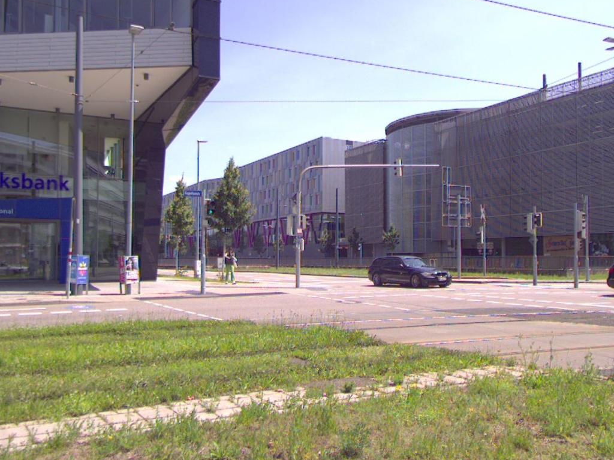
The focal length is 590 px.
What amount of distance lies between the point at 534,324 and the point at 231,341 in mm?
6180

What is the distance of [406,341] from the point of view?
878cm

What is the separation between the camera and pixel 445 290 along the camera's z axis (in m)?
21.4

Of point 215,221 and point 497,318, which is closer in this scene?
point 497,318

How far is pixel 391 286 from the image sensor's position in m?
23.6

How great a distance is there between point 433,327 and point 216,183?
80.2 ft

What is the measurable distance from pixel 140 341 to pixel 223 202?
83.8 feet

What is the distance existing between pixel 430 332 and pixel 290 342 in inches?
113

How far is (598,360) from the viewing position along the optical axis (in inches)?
301

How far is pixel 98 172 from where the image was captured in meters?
30.8

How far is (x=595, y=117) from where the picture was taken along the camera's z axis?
72005mm

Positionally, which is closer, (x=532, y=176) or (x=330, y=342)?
(x=330, y=342)

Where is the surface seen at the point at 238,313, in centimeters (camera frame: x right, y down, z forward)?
(-166, 196, 1424)

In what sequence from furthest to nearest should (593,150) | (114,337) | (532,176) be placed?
(532,176)
(593,150)
(114,337)

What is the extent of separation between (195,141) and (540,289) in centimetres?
2442

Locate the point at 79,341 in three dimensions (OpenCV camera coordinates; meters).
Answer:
(-3.23, 1.51, 8.30)

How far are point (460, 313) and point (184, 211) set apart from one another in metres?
32.1

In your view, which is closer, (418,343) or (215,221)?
(418,343)

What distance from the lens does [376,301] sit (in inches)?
671

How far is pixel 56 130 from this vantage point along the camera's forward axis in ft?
101

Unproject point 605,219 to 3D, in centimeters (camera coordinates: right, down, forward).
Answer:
(3555, -117, 7062)

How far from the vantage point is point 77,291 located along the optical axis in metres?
18.4

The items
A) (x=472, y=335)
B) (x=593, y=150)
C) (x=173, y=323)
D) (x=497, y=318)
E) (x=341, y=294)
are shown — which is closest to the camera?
(x=472, y=335)
